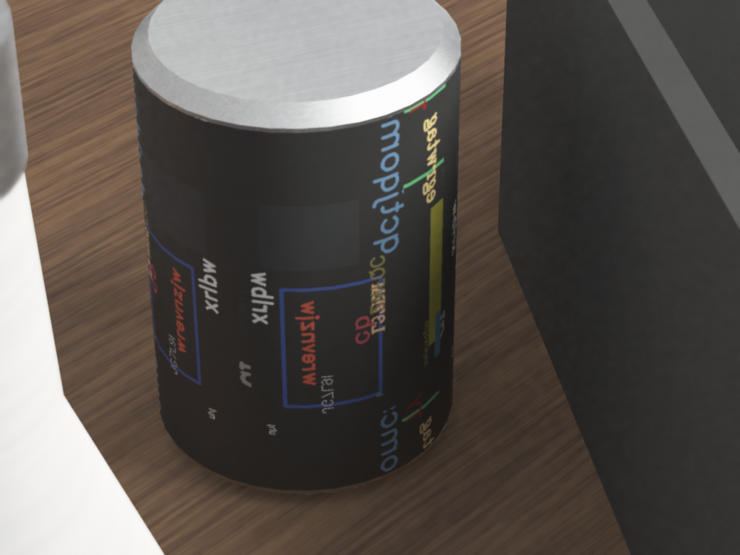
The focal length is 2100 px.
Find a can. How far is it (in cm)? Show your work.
Position in the image: (300, 233)
Edges: (147, 247), (455, 247)
Apparent size = 455 − 147 = 308 px
True size ≈ 7.2 cm
Depth = focal length × true size / apparent size = 2100 × 7.2 / 308 = 49.1 cm
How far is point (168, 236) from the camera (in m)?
0.475
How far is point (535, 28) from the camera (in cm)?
52.6
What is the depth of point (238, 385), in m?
0.485
